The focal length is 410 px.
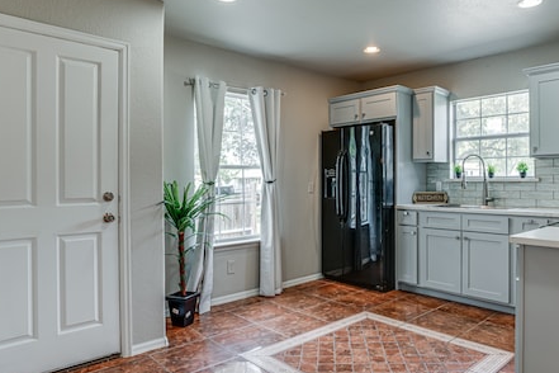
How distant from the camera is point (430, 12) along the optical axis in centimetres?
299

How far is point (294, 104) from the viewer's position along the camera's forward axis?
4607 millimetres

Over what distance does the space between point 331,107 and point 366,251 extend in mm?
1805

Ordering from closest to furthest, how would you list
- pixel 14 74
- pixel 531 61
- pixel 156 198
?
1. pixel 14 74
2. pixel 156 198
3. pixel 531 61

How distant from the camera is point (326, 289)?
4.37m

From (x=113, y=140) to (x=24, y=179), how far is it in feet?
1.76

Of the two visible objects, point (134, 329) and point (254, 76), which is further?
point (254, 76)

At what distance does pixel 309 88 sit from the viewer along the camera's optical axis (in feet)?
15.6

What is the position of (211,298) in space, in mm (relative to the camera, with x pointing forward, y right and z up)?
(3921, -619, -1041)

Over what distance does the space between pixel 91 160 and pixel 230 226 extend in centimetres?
171

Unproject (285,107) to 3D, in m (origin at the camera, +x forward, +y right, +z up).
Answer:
(4.52, 0.08, 0.88)

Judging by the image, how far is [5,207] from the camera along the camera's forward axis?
8.19ft

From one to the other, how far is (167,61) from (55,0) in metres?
1.18

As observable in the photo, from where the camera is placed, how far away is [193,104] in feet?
12.7

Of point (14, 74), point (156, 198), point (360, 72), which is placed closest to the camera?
point (14, 74)

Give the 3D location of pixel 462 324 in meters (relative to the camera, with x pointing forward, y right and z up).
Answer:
(3.22, 1.50, -1.13)

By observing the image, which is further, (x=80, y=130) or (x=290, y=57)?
(x=290, y=57)

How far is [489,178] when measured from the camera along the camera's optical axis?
4036mm

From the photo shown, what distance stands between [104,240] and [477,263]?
3.05m

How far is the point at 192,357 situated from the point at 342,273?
2160mm

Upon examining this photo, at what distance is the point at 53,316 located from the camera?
2.64 metres

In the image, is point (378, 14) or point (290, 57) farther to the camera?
point (290, 57)

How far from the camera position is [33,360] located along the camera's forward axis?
260cm
